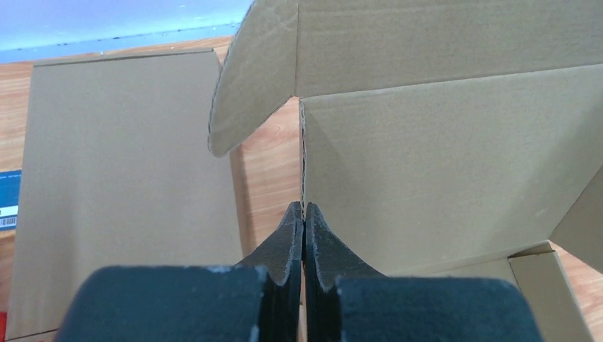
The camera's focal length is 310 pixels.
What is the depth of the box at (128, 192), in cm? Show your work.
Actual span ≈ 18.1 cm
Opposite edges: (19, 203), (232, 183)
Apparent span = √((232 - 19)² + (203 - 183)²) = 214 px
Depth = focal length · actual span / apparent span = 310 · 18.1 / 214 = 26.2 cm
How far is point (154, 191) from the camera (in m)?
0.278
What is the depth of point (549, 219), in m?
0.265
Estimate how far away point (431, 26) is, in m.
0.122
